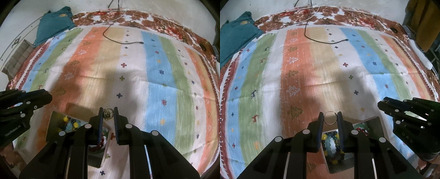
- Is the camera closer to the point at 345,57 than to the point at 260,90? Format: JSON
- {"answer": false}
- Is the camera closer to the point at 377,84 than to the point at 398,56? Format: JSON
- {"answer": true}
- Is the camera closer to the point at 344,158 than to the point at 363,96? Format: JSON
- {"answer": true}
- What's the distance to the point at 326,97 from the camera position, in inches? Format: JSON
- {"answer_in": 10.3}
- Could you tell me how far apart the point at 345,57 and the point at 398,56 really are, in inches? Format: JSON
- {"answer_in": 16.4}
